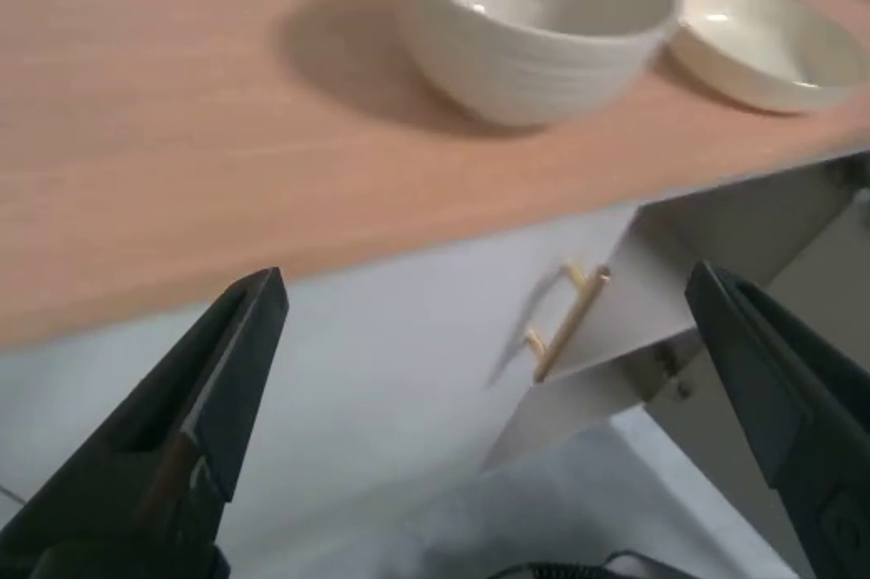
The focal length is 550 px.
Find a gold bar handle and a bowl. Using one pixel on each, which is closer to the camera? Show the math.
Gold bar handle: pixel (590, 284), depth: about 37.0 cm
Bowl: pixel (763, 49), depth: about 42.7 cm
Depths: 37.0 < 42.7
Closer to the camera: gold bar handle
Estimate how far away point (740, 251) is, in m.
0.73
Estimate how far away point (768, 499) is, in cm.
82.4
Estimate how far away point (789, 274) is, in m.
0.68
